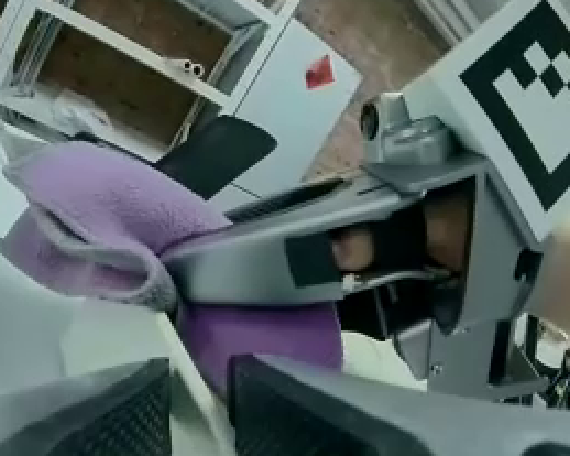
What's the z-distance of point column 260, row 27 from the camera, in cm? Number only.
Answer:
147.3
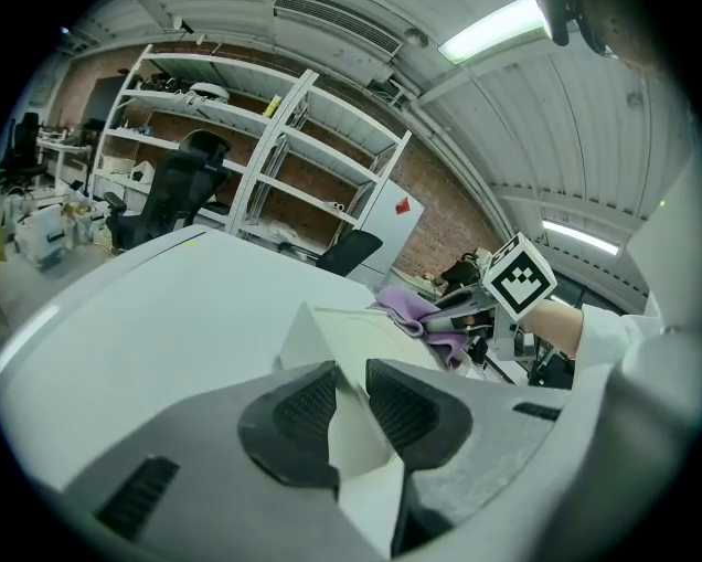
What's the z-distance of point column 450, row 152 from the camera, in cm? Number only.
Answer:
167.5
